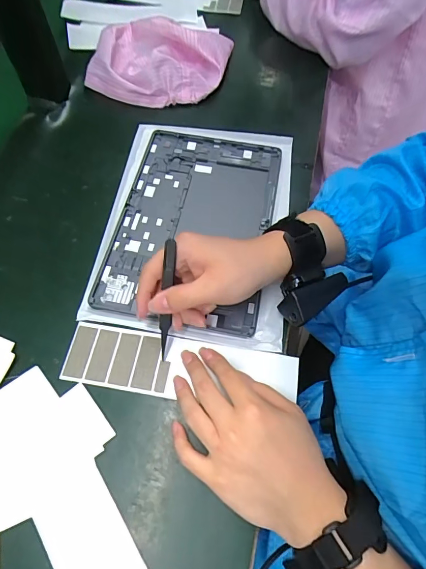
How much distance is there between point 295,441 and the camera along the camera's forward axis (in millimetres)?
283

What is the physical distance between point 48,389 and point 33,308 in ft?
0.285

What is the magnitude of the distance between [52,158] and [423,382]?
0.463m

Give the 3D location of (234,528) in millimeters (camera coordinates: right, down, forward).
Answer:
(17, 191, 293)

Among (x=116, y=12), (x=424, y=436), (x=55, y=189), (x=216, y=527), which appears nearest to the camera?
(x=424, y=436)

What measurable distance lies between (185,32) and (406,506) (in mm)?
615

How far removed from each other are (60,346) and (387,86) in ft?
2.084

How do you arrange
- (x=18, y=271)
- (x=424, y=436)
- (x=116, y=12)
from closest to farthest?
(x=424, y=436), (x=18, y=271), (x=116, y=12)

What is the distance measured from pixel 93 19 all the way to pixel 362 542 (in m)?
0.788

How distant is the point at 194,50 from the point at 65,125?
21.5 centimetres

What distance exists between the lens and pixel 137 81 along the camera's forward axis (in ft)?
1.666

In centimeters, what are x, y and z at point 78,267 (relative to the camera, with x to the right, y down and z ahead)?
(-14.7, -1.8, 40.4)

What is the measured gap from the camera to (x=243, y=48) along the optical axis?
0.659 metres

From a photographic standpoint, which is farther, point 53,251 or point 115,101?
point 115,101

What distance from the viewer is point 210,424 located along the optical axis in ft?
0.964

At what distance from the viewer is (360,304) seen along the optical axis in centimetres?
33.8

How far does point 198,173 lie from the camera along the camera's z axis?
46.3 centimetres

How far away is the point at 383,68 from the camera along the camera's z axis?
59.4 cm

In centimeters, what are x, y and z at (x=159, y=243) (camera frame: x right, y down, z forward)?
(-5.9, -4.6, 41.1)

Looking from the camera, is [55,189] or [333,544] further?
[55,189]

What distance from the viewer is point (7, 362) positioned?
342 millimetres

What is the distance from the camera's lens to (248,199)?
48.2 cm

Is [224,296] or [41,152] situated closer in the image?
[224,296]
